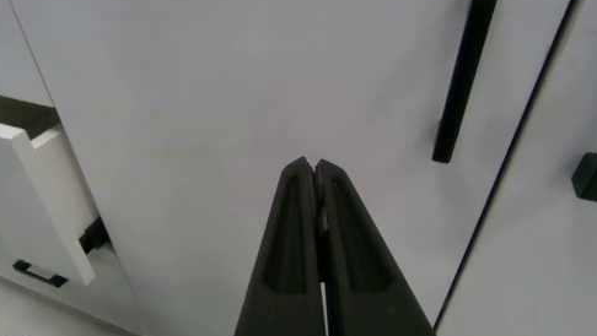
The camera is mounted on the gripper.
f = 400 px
### Is the distance from the camera to pixel <171, 313> smaller than the distance from the camera to pixel <593, 255>? Answer yes or no.
no

### Based on this photo, what's the distance between pixel <243, 237> and pixel <202, 325>, in mm?
232mm

### For this photo, is pixel <243, 237> or pixel <202, 325> closer to the camera?
pixel <243, 237>

### what depth is pixel <397, 194> at
(in mm)
294mm

### Is pixel <464, 238> less than 450mm away from where the picture was taken? Answer yes or no.
yes

### What's the depth of pixel <575, 275> in this frame, in mm?
280mm

### Distance between pixel <593, 255> and pixel <397, 194> please
(in mm)
131mm

